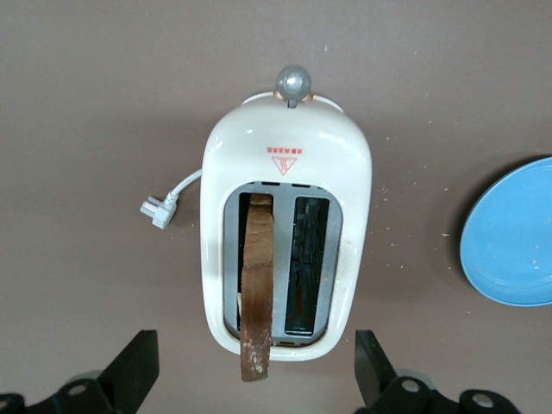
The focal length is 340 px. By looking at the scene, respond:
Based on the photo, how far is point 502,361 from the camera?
19.46 inches

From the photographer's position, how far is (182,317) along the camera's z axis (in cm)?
48.7

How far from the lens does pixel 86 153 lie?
0.401 m

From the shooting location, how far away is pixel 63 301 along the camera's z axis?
0.485 metres

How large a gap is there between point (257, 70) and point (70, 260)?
359mm

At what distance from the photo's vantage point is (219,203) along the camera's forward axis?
245 millimetres

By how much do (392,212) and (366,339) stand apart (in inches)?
11.82

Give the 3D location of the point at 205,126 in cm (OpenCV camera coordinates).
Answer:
(-8.4, -9.7, 38.3)

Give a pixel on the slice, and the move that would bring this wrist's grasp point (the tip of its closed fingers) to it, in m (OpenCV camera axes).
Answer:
(256, 285), offset (-0.003, -0.018, 0.033)

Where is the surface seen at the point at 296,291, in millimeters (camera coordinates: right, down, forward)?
(15, 69, 289)

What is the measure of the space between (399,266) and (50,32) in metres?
0.491

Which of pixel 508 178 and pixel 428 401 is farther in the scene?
pixel 508 178

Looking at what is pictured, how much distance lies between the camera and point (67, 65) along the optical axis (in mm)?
365

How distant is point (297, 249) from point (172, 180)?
21.0cm

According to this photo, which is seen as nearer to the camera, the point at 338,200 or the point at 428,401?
the point at 428,401

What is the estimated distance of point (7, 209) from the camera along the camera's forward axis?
0.432 meters

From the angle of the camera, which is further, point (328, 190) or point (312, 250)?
point (312, 250)

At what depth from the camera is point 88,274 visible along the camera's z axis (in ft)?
1.526
